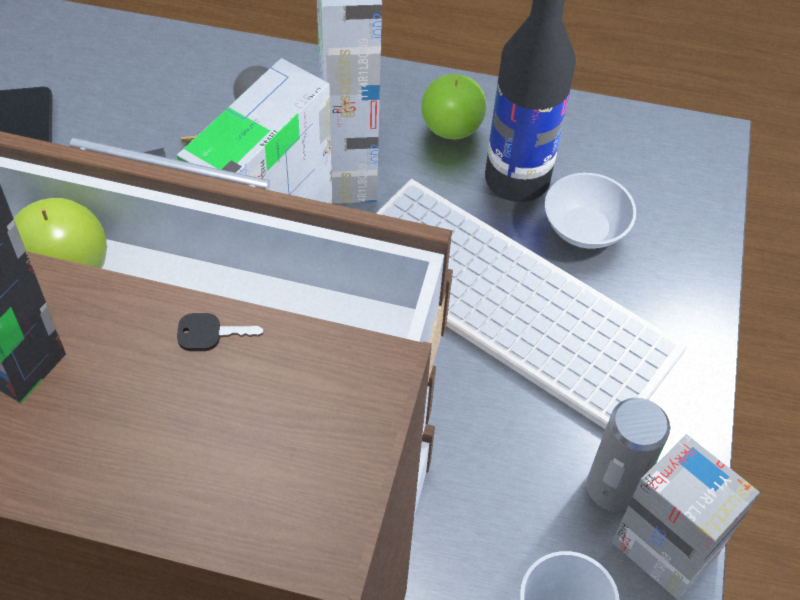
Which sits closer to the camera, the can at [627, 452] or the spot at [261, 438], in this frame? Answer: the spot at [261, 438]
Which sits closer to the camera, the bowl at [590, 210] or the spot at [610, 578], in this frame? Answer: the spot at [610, 578]
Which sits closer to the camera, the spot at [781, 473] or the box at [352, 93], in this frame? Answer: the box at [352, 93]
Which sits closer to the camera, the spot at [558, 479] or the spot at [726, 223], in this frame? Answer: the spot at [558, 479]
How far from the camera would you say the spot at [262, 486] is? Answer: 660 mm
